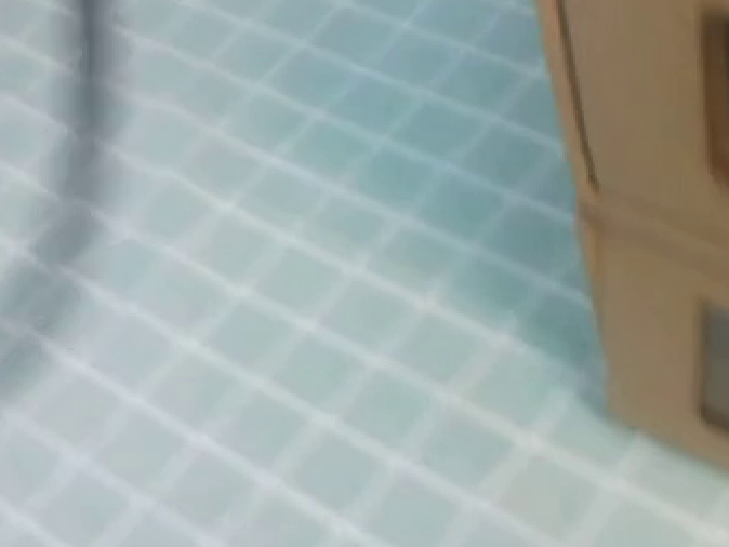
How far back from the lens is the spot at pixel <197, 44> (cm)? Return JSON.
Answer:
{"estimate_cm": 85.8}
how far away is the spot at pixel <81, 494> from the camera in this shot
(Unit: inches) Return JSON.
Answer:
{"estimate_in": 25.5}
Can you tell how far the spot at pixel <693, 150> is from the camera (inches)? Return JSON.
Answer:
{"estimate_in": 16.4}
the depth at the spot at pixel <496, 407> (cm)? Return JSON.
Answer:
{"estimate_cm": 61.3}
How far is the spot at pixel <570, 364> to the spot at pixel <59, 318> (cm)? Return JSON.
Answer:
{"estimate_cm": 28.7}
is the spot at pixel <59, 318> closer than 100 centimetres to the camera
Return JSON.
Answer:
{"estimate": true}
